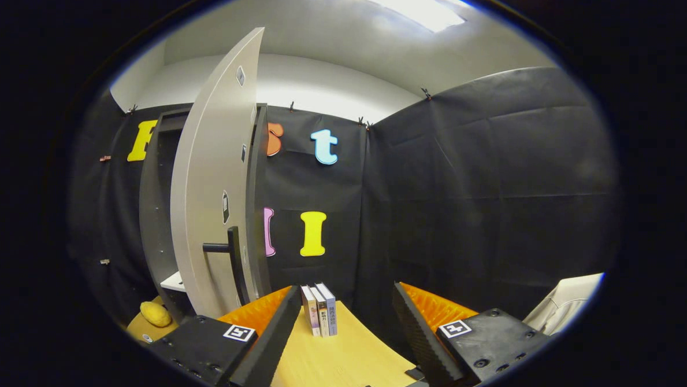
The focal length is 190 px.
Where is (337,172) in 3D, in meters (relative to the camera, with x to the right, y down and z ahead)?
(-0.036, -0.148, 1.148)

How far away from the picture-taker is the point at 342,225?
3.697 ft

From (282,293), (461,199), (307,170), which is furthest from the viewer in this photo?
(307,170)

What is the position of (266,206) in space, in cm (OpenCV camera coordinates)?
(-41.4, 7.7, 92.3)

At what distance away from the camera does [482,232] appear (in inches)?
20.60

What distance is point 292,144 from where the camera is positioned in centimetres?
101.7

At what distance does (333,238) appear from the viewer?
1092mm

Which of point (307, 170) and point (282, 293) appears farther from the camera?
point (307, 170)

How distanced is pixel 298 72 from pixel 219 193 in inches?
59.74

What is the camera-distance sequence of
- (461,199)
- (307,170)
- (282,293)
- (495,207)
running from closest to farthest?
(282,293) → (495,207) → (461,199) → (307,170)

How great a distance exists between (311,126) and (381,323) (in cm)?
146.9

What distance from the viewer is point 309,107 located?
1.13 meters

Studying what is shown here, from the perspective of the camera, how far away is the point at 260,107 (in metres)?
0.44

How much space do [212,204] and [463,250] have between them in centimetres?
77.3

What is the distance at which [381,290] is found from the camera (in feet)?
3.04

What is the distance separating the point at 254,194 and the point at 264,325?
15.65 inches

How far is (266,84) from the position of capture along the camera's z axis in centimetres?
101.6

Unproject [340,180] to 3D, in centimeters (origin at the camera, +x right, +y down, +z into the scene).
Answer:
(-1.8, -9.0, 115.0)

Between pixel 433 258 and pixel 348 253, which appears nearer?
pixel 433 258

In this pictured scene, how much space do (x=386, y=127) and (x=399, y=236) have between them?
29.52 inches

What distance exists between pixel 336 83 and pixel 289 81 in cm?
44.9

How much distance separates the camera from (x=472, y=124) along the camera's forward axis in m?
0.59

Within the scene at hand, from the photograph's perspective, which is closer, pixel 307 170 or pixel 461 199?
pixel 461 199
